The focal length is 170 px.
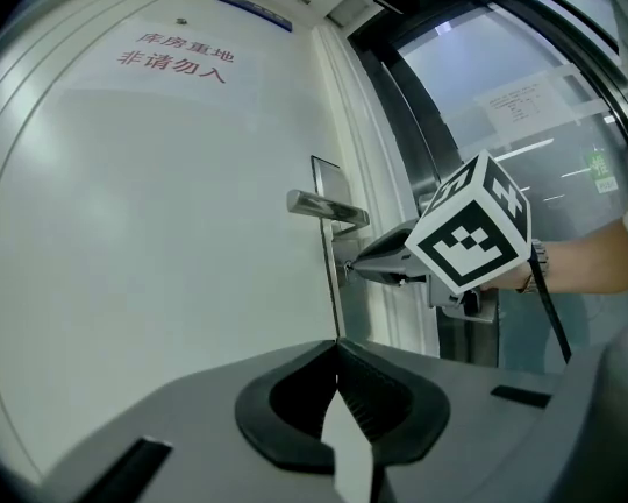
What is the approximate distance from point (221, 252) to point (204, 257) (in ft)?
0.061

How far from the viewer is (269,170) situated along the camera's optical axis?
0.229 m

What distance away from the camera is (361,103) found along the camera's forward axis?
37.6 centimetres

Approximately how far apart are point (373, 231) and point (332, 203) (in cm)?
14.2

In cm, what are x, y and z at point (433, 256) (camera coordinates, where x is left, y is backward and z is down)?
(-8.4, -10.8, 0.4)

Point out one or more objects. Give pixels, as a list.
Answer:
- white door [135, 262]

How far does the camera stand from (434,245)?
4.09 inches

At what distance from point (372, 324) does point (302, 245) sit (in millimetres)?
182

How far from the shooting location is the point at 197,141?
0.569ft

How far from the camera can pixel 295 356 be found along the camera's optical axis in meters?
0.081

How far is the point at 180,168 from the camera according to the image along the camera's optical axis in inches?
6.30

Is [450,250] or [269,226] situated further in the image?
[269,226]

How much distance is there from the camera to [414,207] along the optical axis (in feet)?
1.583

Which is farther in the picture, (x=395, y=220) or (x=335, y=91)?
(x=335, y=91)

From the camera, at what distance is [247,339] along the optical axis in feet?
0.558

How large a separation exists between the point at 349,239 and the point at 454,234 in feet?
0.624

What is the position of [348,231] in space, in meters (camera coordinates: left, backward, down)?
(-0.053, -0.270, -0.032)

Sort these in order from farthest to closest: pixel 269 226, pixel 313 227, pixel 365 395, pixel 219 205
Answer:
pixel 313 227 > pixel 269 226 > pixel 219 205 > pixel 365 395
